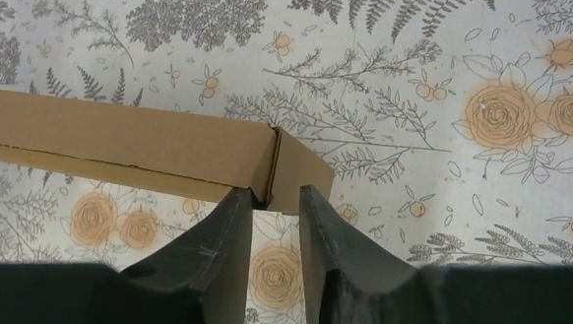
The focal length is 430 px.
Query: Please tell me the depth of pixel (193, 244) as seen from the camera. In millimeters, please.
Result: 91 millimeters
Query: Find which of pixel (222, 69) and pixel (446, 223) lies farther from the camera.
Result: pixel (222, 69)
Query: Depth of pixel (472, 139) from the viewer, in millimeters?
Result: 265 millimeters
